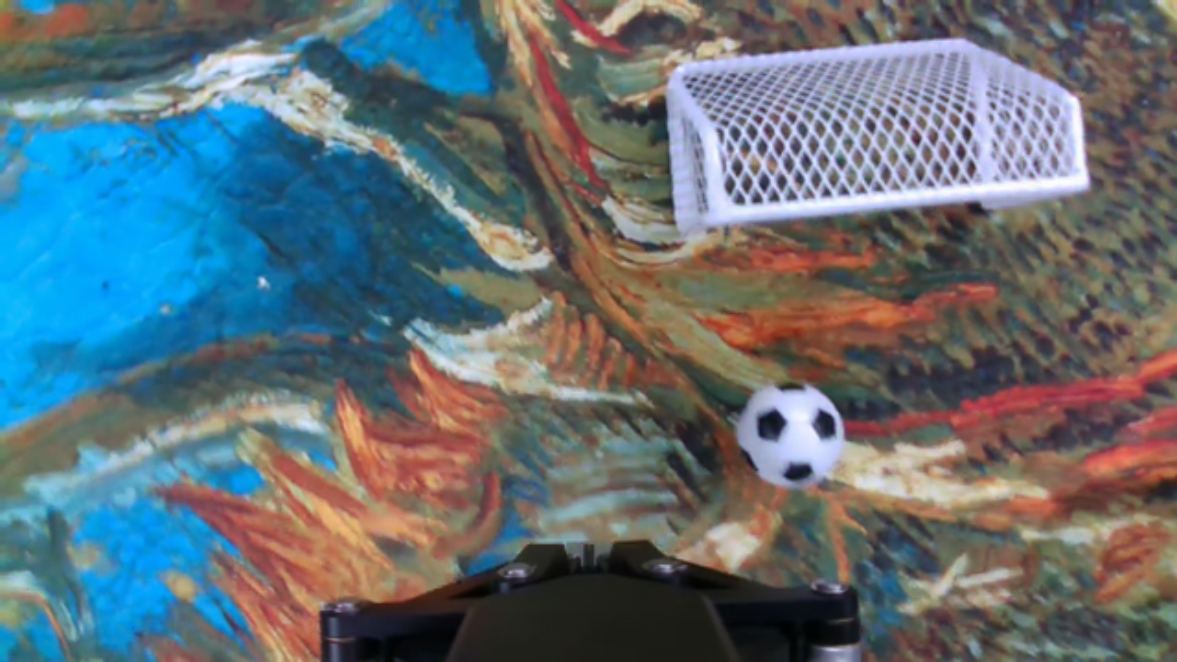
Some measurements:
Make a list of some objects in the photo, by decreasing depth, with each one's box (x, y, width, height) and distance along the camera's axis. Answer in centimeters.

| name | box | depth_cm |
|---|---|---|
| white toy soccer goal | [668, 40, 421, 192] | 29.2 |
| black and white ball | [737, 384, 107, 105] | 26.7 |

